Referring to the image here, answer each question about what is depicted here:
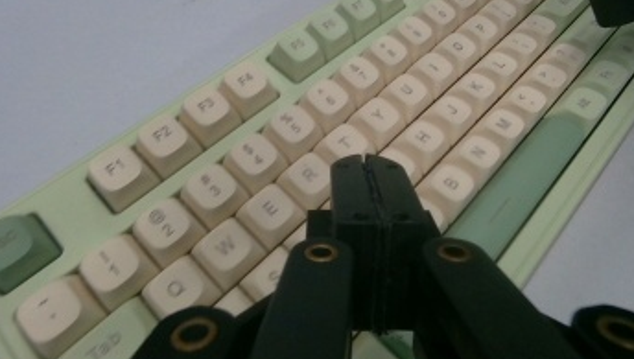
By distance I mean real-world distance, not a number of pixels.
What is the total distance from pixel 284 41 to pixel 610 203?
158 millimetres

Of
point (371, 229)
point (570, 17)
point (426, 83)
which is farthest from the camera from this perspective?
point (570, 17)

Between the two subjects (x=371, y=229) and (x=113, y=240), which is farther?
(x=113, y=240)

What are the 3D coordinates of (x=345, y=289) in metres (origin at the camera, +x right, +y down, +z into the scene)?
(0.004, 0.017, 0.062)

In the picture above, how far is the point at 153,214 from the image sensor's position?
0.421 ft

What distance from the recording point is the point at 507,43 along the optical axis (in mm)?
182

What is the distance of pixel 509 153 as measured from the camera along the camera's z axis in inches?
6.09

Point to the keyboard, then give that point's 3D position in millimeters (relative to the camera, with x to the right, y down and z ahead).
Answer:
(207, 120), at (-40, -22, 146)

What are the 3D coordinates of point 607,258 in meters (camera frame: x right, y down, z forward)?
(0.117, 0.032, 0.160)

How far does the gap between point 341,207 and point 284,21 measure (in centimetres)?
18.3

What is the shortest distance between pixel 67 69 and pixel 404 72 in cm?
17.5

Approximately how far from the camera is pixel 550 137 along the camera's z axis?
15.7 cm

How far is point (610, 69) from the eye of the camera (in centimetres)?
17.6

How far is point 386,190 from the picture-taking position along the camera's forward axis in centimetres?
8.3

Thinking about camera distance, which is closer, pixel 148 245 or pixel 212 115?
pixel 148 245

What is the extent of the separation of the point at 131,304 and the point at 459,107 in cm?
13.7

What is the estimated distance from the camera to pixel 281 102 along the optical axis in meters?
0.16

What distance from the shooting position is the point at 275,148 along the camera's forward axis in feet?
0.47
